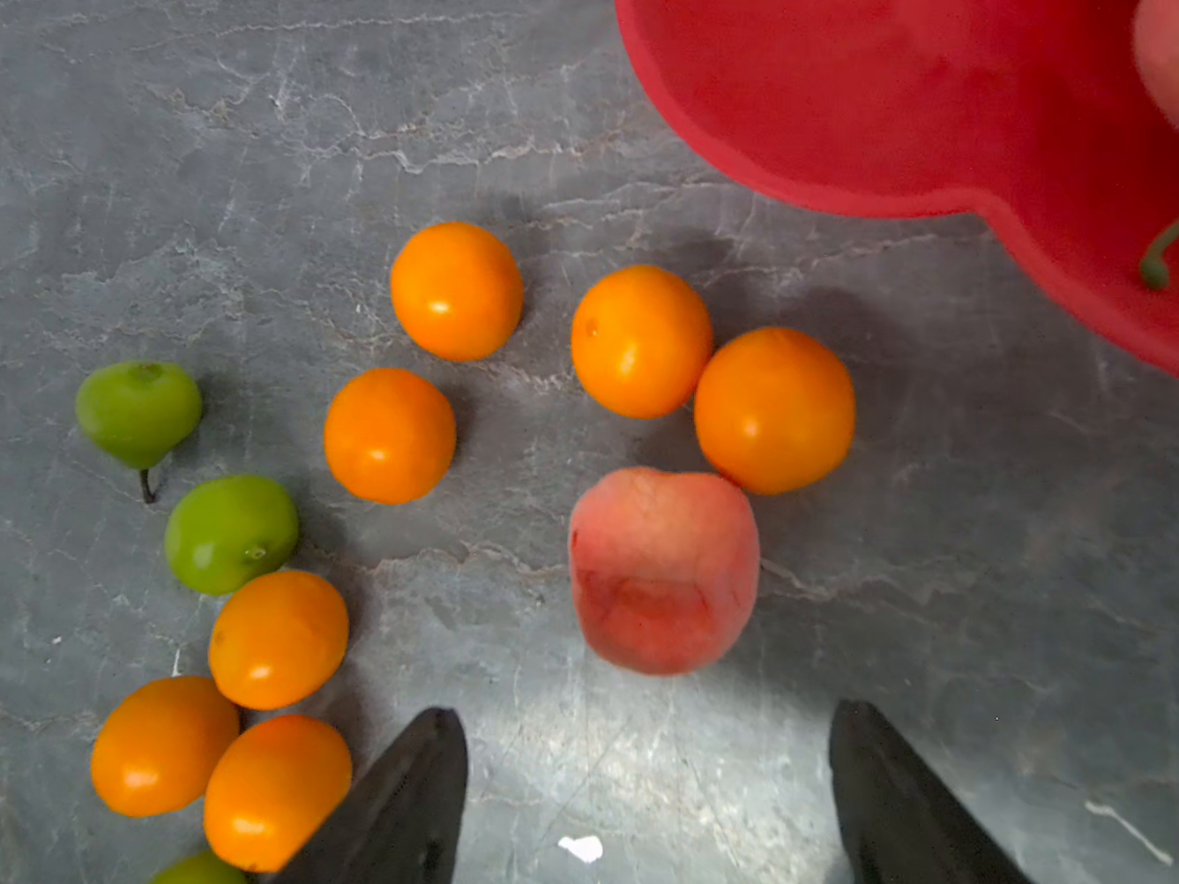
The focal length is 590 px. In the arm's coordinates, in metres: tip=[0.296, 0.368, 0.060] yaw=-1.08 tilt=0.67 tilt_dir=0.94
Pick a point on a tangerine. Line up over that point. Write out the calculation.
Tangerine: pixel (772, 413)
Going straight down, the gripper lands at: (716, 653)
Error right in the image ≈ 0.018 m
Error up in the image ≈ 0.051 m
Image right, in the arm's axes = (cos(yaw), sin(yaw)) = (cos(-1.08), sin(-1.08)) = (0.471, -0.882)
Image up, in the arm's axes = (-sin(yaw), cos(yaw)) = (0.882, 0.471)
Move = error right * image right + error up * image up = 0.018 * (0.471, -0.882) + 0.051 * (0.882, 0.471) = (0.053, 0.008) m
New position = tip + move = (0.296, 0.368) + (0.053, 0.008) = (0.349, 0.376) m
Distance to move = sqrt(0.053^2 + 0.008^2) = 0.054 m
Lined up before the move (within 0.02 m)? 0.054 >= 0.02, so no
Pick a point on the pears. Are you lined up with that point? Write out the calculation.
Pears: pixel (229, 534)
Going straight down, the gripper lands at: (716, 653)
Error right in the image ≈ -0.126 m
Error up in the image ≈ 0.023 m
Image right, in the arm's axes = (cos(yaw), sin(yaw)) = (cos(-1.08), sin(-1.08)) = (0.471, -0.882)
Image up, in the arm's axes = (-sin(yaw), cos(yaw)) = (0.882, 0.471)
Move = error right * image right + error up * image up = -0.126 * (0.471, -0.882) + 0.023 * (0.882, 0.471) = (-0.039, 0.122) m
New position = tip + move = (0.296, 0.368) + (-0.039, 0.122) = (0.257, 0.490) m
Distance to move = sqrt((-0.039)^2 + 0.122^2) = 0.128 m
Lined up (within 0.02 m)? 0.128 >= 0.02, so no
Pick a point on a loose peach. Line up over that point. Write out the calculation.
Loose peach: pixel (664, 573)
Going straight down, the gripper lands at: (716, 653)
Error right in the image ≈ -0.001 m
Error up in the image ≈ 0.022 m
Image right, in the arm's axes = (cos(yaw), sin(yaw)) = (cos(-1.08), sin(-1.08)) = (0.471, -0.882)
Image up, in the arm's axes = (-sin(yaw), cos(yaw)) = (0.882, 0.471)
Move = error right * image right + error up * image up = -0.001 * (0.471, -0.882) + 0.022 * (0.882, 0.471) = (0.019, 0.011) m
New position = tip + move = (0.296, 0.368) + (0.019, 0.011) = (0.315, 0.379) m
Distance to move = sqrt(0.019^2 + 0.011^2) = 0.022 m
Lined up before the move (within 0.02 m)? 0.022 >= 0.02, so no
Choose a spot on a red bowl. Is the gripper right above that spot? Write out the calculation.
Red bowl: pixel (870, 55)
Going straight down, the gripper lands at: (716, 653)
Error right in the image ≈ 0.038 m
Error up in the image ≈ 0.125 m
Image right, in the arm's axes = (cos(yaw), sin(yaw)) = (cos(-1.08), sin(-1.08)) = (0.471, -0.882)
Image up, in the arm's axes = (-sin(yaw), cos(yaw)) = (0.882, 0.471)
Move = error right * image right + error up * image up = 0.038 * (0.471, -0.882) + 0.125 * (0.882, 0.471) = (0.128, 0.025) m
New position = tip + move = (0.296, 0.368) + (0.128, 0.025) = (0.424, 0.393) m
Distance to move = sqrt(0.128^2 + 0.025^2) = 0.130 m
Lined up (within 0.02 m)? 0.130 >= 0.02, so no
